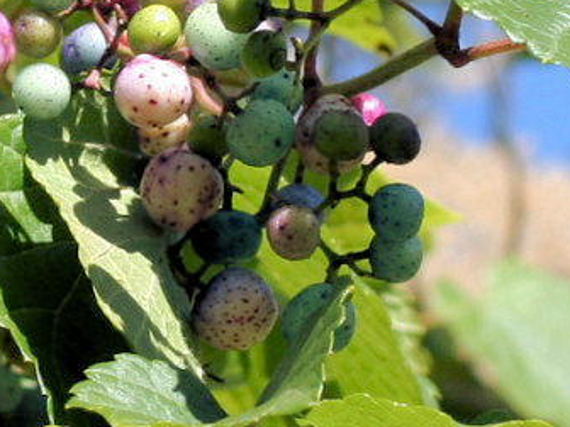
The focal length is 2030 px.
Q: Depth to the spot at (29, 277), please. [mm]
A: 209 mm
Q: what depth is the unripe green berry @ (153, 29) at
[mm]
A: 200 mm
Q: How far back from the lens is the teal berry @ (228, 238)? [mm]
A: 205 mm
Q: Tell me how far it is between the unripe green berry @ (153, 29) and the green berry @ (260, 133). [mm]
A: 15 mm
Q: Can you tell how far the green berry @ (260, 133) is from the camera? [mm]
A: 197 mm
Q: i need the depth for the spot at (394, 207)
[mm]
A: 206 mm
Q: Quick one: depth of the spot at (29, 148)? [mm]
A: 210 mm
